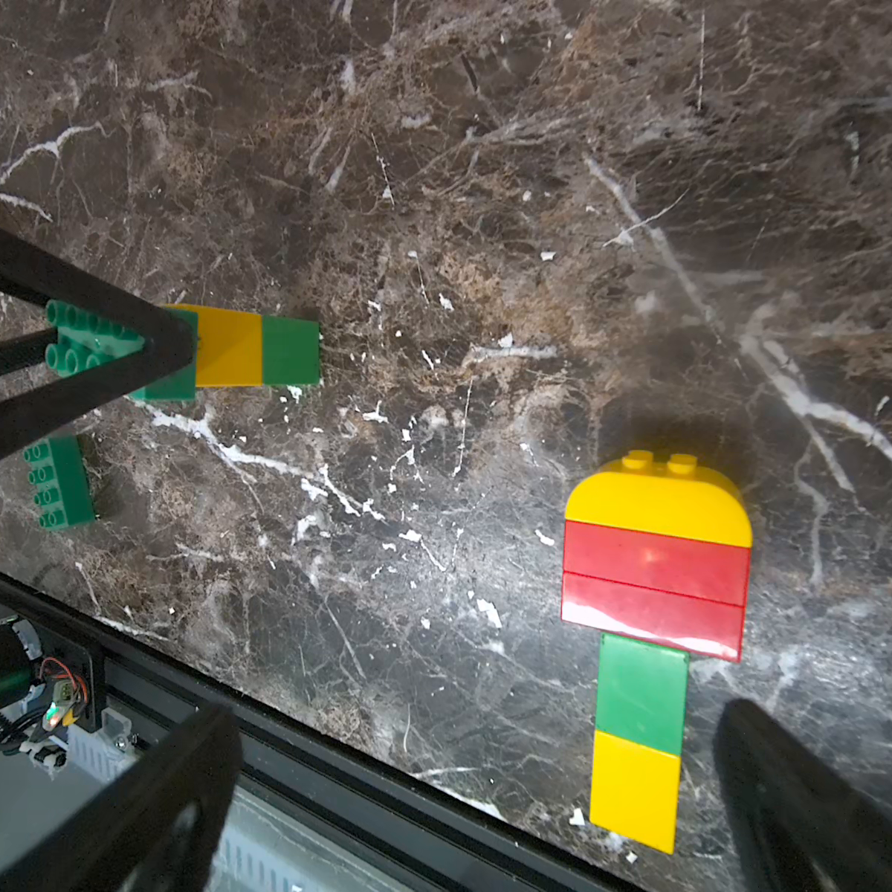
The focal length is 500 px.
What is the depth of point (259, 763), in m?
0.332
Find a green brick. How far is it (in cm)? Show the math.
Location: (640, 670)
Opposite edges: (637, 742), (646, 642)
Apparent size = √((646 - 637)² + (742 - 642)²) = 100 px
Actual size ≈ 3.7 cm
Distance = focal length × actual size / apparent size = 500 × 3.7 / 100 = 18.5 cm
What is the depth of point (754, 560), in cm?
19.4
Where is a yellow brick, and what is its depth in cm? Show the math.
Location: (635, 772)
Opposite edges: (630, 838), (638, 744)
Apparent size = √((638 - 630)² + (838 - 744)²) = 94 px
Actual size ≈ 3.7 cm
Distance = focal length × actual size / apparent size = 500 × 3.7 / 94 = 19.7 cm
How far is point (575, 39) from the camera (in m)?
0.202
